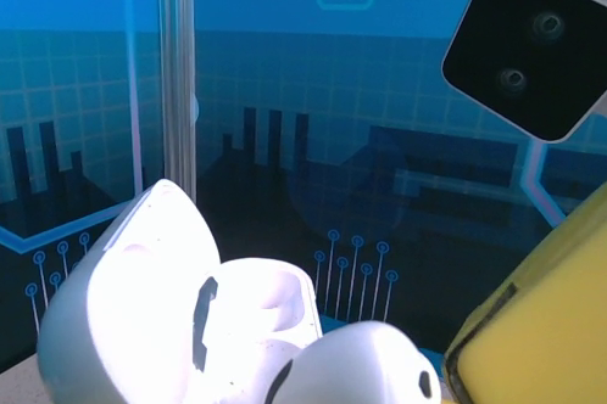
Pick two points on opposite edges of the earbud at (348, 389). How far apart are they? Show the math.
Physical size ≈ 2.0 cm
Edge pixels: (268, 395), (439, 383)
Size in the image = √((439 - 268)² + (395 - 383)²) = 171 px
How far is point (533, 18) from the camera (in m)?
0.117
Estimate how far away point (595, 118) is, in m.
0.487
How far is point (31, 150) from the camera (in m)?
0.572
